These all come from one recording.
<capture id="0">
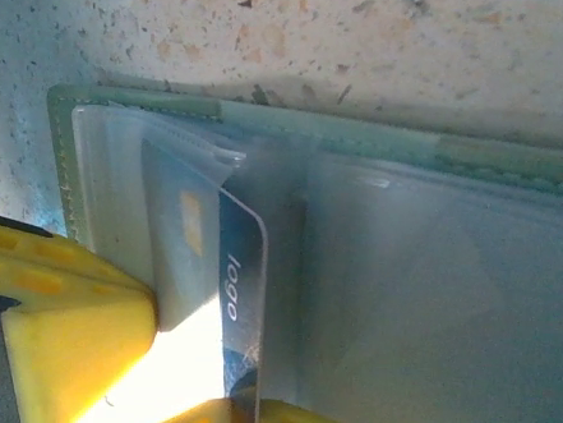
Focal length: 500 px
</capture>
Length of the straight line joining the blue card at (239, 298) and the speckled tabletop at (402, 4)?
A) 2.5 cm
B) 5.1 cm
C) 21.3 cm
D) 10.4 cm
B
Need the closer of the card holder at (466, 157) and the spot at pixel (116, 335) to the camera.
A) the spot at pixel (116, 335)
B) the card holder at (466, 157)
B
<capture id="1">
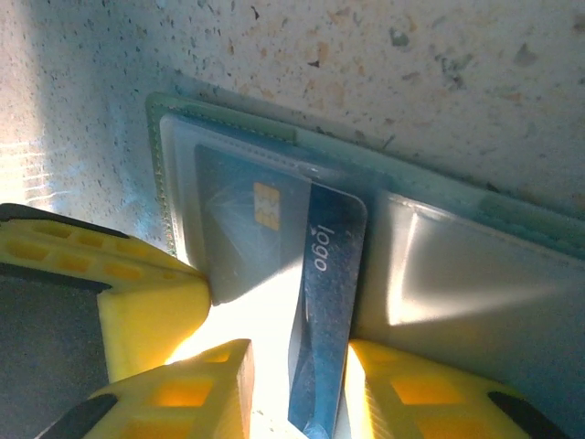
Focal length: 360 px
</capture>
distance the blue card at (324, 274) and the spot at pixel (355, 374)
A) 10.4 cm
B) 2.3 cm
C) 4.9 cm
B
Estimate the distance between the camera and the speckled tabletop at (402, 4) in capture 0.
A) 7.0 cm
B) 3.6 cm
A
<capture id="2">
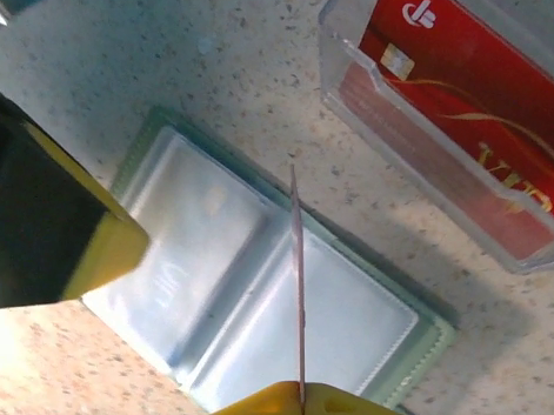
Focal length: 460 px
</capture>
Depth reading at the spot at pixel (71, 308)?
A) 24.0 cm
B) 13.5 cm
A
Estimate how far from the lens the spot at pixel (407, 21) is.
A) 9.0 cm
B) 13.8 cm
B
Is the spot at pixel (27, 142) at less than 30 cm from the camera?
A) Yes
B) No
A
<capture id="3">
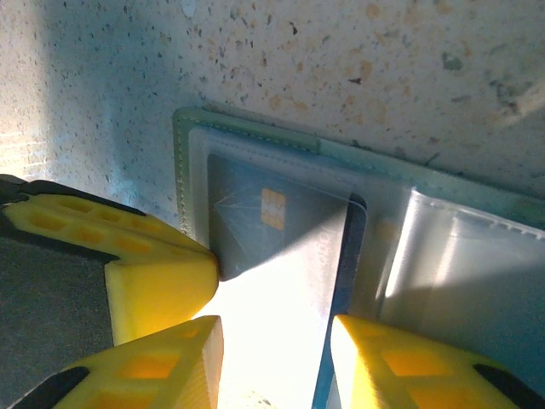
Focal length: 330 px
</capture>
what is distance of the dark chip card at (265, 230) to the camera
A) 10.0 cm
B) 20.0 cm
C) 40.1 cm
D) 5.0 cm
A
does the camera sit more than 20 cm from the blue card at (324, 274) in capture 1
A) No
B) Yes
A
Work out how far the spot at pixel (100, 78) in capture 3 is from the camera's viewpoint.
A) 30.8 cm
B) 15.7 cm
B
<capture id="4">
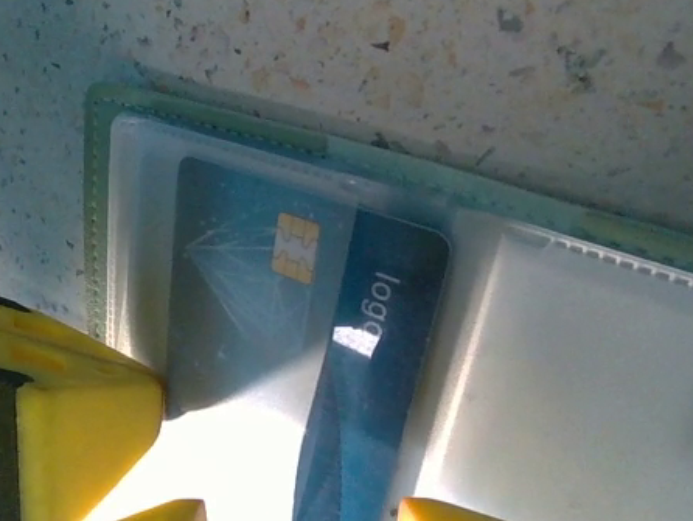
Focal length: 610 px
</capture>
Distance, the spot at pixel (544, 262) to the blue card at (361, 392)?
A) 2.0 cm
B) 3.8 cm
B
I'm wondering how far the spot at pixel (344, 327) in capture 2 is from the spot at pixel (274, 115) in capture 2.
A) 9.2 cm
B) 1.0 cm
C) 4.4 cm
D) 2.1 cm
A
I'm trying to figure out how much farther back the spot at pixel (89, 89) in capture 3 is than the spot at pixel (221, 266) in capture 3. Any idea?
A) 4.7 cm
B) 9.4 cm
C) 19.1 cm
A
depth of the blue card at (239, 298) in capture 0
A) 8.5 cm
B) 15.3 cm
A
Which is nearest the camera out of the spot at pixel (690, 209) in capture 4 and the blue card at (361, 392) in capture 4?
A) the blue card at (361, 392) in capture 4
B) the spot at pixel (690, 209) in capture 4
B
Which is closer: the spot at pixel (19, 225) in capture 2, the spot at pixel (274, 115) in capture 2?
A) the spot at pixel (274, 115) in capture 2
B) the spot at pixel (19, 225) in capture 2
B
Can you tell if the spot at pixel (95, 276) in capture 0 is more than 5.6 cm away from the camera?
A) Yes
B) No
A
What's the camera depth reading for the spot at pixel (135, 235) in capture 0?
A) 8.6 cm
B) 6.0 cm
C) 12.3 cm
C
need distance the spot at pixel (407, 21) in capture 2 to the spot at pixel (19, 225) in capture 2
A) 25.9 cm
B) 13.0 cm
B
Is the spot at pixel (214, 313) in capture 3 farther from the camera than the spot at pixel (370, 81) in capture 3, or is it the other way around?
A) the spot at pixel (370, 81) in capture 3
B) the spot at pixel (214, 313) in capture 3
B
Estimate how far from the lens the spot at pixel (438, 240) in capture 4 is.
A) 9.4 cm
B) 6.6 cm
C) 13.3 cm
A
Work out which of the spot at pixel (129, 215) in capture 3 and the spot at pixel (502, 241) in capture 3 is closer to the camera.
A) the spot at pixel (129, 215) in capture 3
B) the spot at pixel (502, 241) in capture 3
B
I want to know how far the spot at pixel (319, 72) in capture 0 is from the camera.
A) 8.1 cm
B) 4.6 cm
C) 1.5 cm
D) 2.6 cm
A
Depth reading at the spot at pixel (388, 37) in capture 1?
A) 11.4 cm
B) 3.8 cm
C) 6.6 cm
C
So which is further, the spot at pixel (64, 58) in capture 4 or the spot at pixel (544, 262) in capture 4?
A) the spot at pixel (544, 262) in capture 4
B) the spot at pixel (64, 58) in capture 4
B
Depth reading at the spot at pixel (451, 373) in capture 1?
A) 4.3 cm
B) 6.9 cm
B
